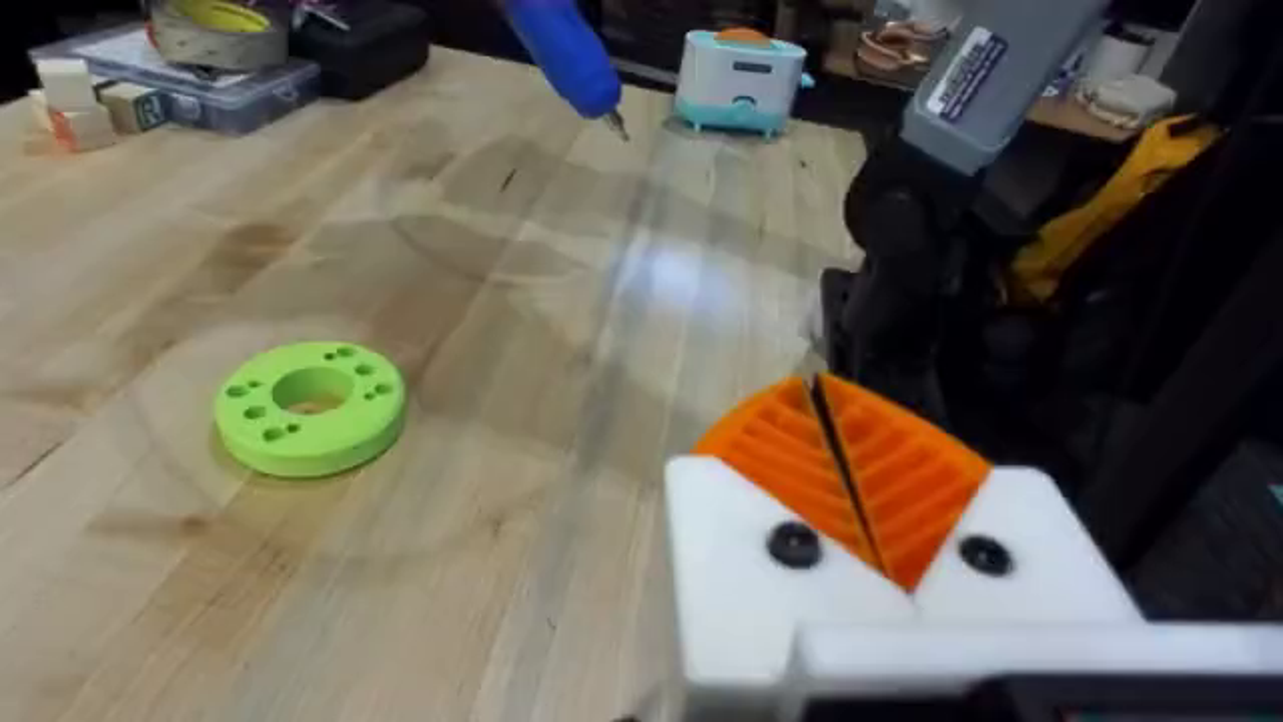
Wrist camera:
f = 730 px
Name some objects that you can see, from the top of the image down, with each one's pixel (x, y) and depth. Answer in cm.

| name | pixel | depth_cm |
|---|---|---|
| tape roll | [231, 37] | 62.5 |
| black case | [385, 43] | 74.4 |
| toy toaster | [744, 79] | 78.2 |
| small wooden block | [69, 85] | 54.2 |
| clear plastic organizer box | [227, 103] | 60.7 |
| small wooden block | [133, 107] | 59.1 |
| small wooden block | [77, 131] | 55.7 |
| green plastic ring | [297, 410] | 37.8 |

